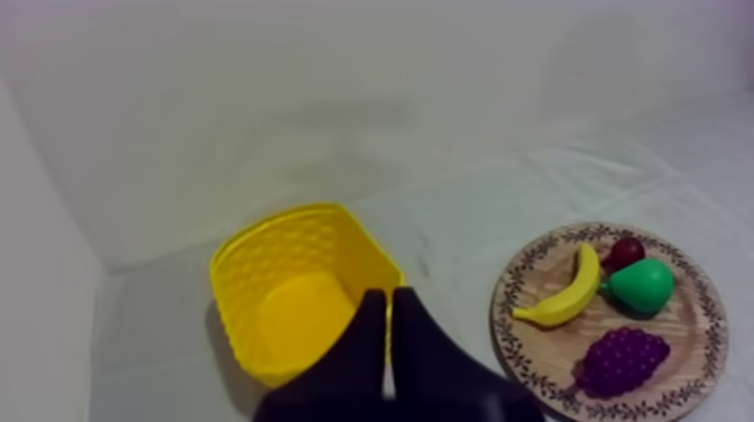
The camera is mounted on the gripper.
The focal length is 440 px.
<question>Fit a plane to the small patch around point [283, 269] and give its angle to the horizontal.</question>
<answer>80°</answer>
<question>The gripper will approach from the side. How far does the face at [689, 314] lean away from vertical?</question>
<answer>77°</answer>
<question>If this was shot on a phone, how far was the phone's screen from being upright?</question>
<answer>39°</answer>
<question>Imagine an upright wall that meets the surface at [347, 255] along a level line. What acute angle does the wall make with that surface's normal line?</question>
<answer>77°</answer>
